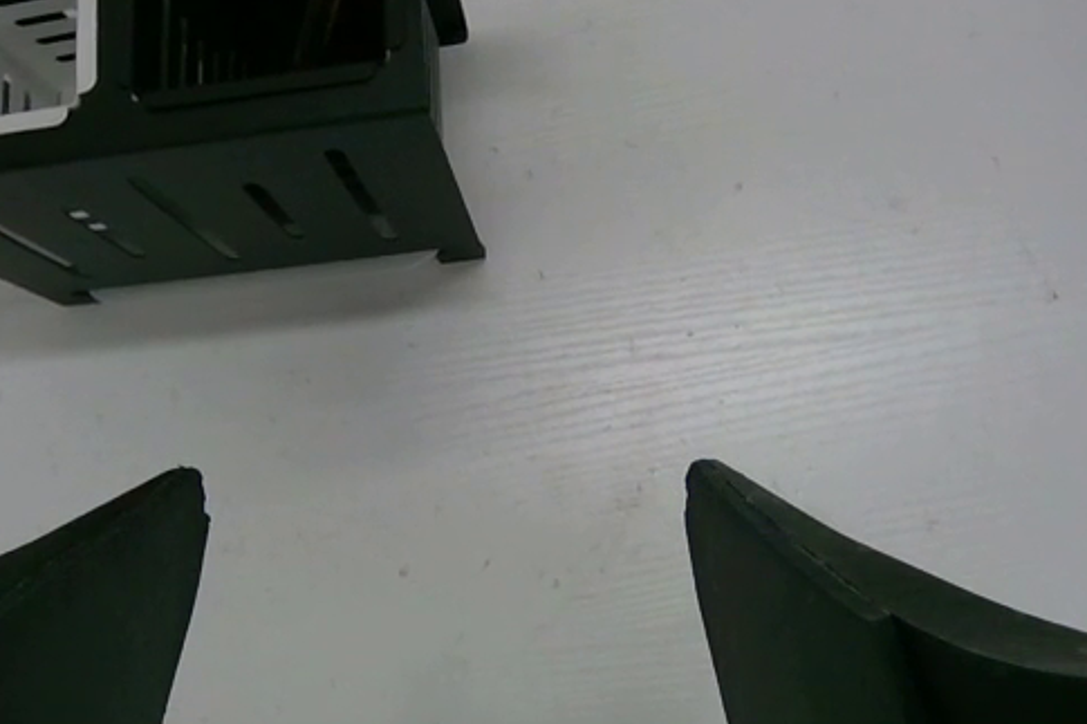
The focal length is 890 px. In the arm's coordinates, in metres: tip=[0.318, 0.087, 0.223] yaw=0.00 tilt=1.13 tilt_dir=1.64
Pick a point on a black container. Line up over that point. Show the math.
Black container: pixel (209, 160)
Spot straight below the gripper: (541, 548)
Gap right in the image ≈ -0.083 m
Gap up in the image ≈ 0.107 m
Image right, in the arm's axes = (cos(yaw), sin(yaw)) = (cos(0.00), sin(0.00)) = (1.000, 0.000)
Image up, in the arm's axes = (-sin(yaw), cos(yaw)) = (0.000, 1.000)
Move = gap right × image right + gap up × image up = -0.083 × (1.000, 0.000) + 0.107 × (0.000, 1.000) = (-0.083, 0.107) m
Goal = tip + move = (0.318, 0.087) + (-0.083, 0.107) = (0.235, 0.194) m
Length of the move = √((-0.083)² + 0.107²) = 0.135 m
Lined up before moving (within 0.02 m)? 0.135 ≥ 0.02, so no
